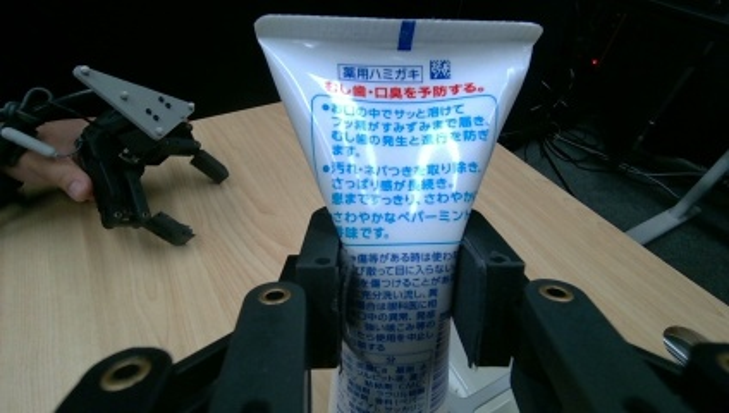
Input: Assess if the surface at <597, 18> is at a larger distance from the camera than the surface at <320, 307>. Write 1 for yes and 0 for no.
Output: 1
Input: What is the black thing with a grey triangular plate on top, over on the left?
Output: It is a black mechanical gripper with fingers, next to a person's hand.
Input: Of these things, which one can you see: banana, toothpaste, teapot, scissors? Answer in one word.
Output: Toothpaste
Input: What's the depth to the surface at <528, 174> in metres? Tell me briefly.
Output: Roughly 0.502 m.
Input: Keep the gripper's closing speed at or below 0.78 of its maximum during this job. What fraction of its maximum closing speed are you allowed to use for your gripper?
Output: I may use up to 0.78 of the gripper's maximum closing speed.
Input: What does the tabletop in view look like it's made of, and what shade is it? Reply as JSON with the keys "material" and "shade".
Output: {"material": "wood", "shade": "light"}
